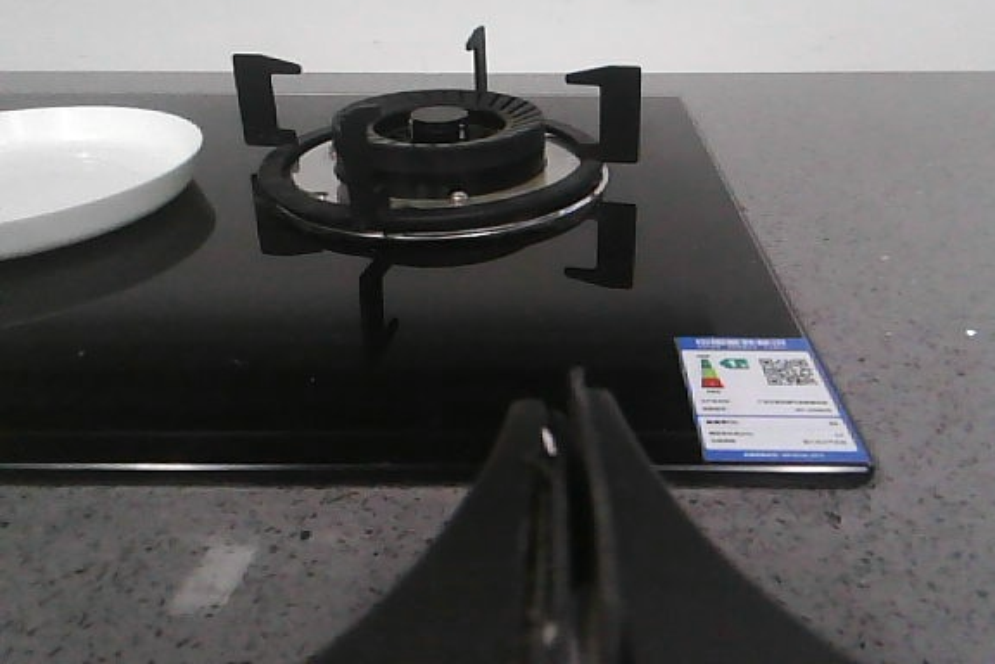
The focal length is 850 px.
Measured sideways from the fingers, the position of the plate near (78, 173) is ten inches to the left.
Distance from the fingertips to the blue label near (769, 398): seven inches.
